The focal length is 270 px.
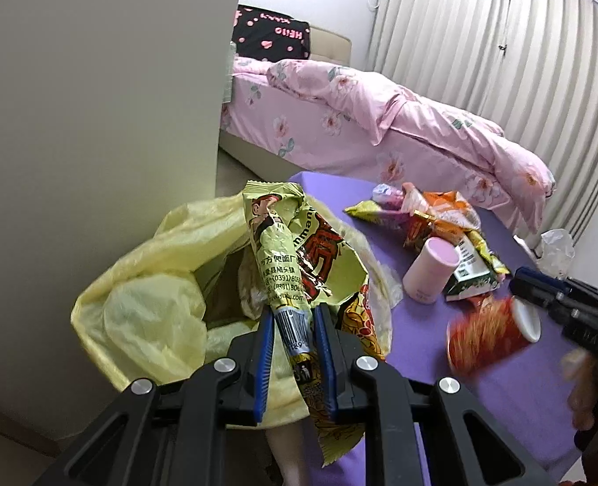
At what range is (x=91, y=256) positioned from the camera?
0.774ft

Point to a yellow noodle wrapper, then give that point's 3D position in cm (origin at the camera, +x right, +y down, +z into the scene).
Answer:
(296,249), at (-0.1, 0.3, 14.0)

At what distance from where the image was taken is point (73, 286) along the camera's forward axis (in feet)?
0.761

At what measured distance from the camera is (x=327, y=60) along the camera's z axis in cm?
211.2

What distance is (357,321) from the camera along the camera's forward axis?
11.8 cm

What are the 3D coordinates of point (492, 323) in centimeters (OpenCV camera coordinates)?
(18.0, 7.3, 19.7)

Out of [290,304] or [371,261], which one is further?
[371,261]

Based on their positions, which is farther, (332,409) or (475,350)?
(475,350)

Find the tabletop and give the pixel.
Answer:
[512,391]

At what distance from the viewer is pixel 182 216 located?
0.244 metres

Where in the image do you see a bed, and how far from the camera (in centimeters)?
(384, 117), 77.4 centimeters

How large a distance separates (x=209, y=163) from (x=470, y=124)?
29.28 inches

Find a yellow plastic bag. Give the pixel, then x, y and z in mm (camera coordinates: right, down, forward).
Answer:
[151, 284], at (-113, 31, 185)

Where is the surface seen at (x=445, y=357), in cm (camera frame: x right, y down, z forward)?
(16.2, 12.4, 24.9)

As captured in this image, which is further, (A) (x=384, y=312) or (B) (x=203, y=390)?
(A) (x=384, y=312)

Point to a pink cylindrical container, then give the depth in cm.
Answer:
(429, 269), 28.2 cm

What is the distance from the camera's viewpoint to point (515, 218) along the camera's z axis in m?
0.652

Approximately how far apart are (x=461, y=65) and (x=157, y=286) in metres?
2.835

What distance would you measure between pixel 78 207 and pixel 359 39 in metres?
3.169

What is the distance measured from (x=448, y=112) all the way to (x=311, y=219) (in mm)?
817

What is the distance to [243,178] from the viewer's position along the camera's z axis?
4.873 feet

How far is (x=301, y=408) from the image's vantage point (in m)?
0.171
